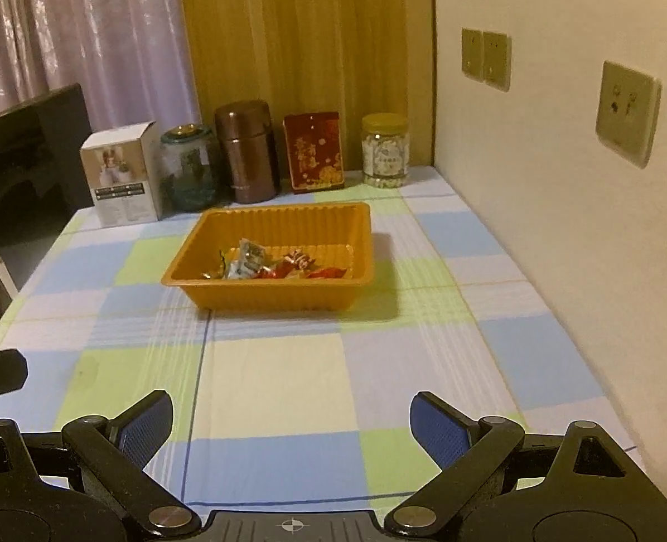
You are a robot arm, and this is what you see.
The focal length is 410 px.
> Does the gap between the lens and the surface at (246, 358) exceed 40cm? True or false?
True.
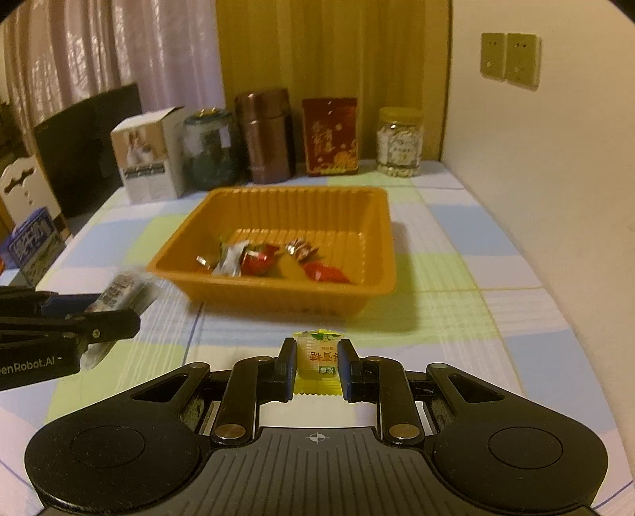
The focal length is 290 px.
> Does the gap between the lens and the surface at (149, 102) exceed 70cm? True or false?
True.
